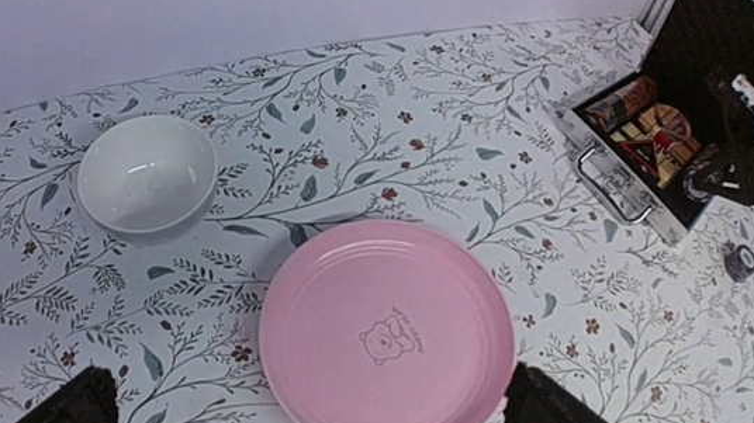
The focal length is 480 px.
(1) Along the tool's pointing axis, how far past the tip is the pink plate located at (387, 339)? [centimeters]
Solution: It's 19.4 centimeters.
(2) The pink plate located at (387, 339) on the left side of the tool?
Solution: No.
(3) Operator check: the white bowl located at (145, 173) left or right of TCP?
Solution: Left, I think.
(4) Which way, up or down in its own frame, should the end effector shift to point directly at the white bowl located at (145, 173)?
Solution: It's down in the gripper's frame.
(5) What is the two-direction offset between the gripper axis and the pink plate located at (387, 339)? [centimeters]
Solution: Move the gripper 5.9 centimeters right and 19.2 centimeters down.
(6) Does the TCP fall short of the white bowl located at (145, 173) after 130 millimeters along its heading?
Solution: Yes.
